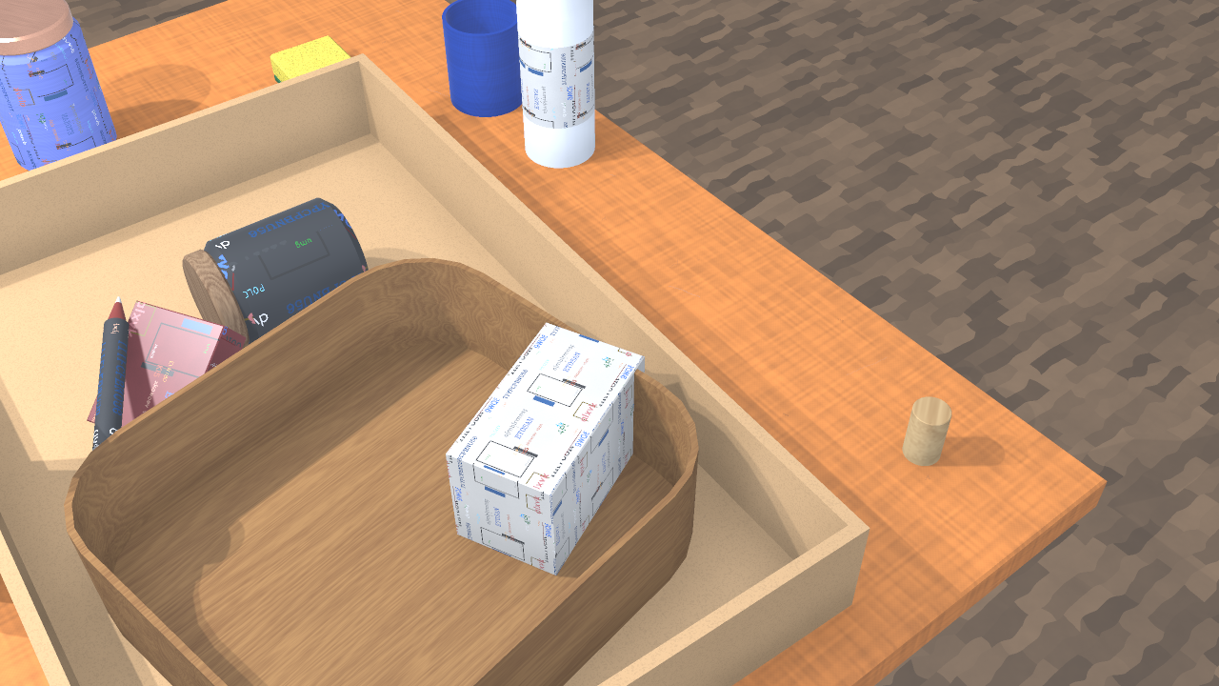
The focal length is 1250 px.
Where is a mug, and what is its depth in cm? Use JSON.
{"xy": [483, 56], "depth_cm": 105.9}
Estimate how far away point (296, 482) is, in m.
0.802
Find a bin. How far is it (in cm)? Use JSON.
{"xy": [353, 510], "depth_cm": 78.6}
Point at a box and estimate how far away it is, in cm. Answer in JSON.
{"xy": [545, 448], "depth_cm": 72.0}
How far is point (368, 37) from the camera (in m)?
1.197
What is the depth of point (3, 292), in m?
0.936
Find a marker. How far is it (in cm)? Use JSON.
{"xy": [111, 375], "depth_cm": 78.4}
